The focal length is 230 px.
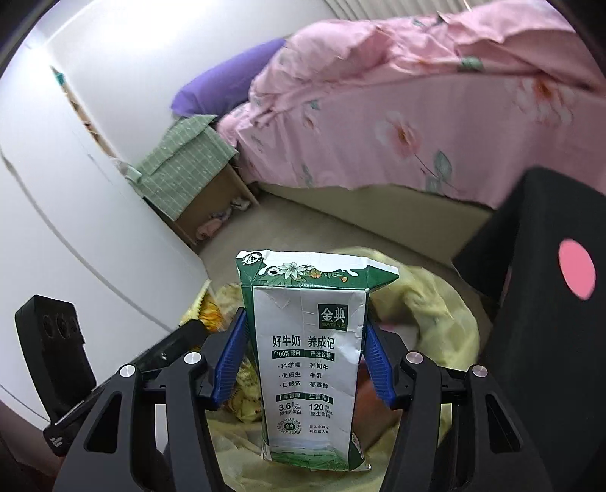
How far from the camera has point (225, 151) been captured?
1.26 meters

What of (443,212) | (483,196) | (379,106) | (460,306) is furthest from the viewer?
(443,212)

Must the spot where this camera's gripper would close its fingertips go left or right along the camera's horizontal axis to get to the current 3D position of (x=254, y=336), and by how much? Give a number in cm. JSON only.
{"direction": "left", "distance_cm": 2.4}

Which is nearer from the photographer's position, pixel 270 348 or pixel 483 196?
pixel 270 348

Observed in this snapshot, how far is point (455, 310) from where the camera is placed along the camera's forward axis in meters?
0.12

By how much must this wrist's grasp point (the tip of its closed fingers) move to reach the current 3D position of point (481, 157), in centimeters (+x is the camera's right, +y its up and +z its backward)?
(30.1, 20.1, -15.7)

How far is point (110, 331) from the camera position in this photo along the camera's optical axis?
31.3 cm

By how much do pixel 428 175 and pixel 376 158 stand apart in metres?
0.14

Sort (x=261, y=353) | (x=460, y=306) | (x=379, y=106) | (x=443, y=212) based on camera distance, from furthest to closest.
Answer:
(x=443, y=212), (x=379, y=106), (x=460, y=306), (x=261, y=353)

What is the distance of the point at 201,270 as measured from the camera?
1.34 meters

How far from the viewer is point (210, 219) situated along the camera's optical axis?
1761 millimetres

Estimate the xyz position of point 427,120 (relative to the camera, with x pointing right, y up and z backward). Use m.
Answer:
(0.223, 0.240, -0.326)

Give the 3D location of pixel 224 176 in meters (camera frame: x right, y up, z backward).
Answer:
(-0.604, 0.590, -1.646)

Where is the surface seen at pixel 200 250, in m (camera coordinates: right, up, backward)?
(-0.797, 0.028, -1.697)

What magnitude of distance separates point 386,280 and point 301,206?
1257mm

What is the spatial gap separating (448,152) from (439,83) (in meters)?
0.14

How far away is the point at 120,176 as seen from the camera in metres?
1.01

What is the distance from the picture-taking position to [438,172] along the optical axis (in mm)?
397

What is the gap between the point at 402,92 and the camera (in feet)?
1.05

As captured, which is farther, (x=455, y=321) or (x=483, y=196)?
(x=483, y=196)

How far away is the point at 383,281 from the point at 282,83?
0.69 metres

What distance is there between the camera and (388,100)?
1.181 ft

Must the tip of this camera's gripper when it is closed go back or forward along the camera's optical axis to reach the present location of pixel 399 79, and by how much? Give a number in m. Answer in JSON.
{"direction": "forward", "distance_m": 0.171}

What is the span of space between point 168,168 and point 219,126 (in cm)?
40.8

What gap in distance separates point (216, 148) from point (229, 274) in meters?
0.77

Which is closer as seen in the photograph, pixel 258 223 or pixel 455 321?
pixel 455 321

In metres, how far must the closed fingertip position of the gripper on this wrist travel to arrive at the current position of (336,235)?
0.90
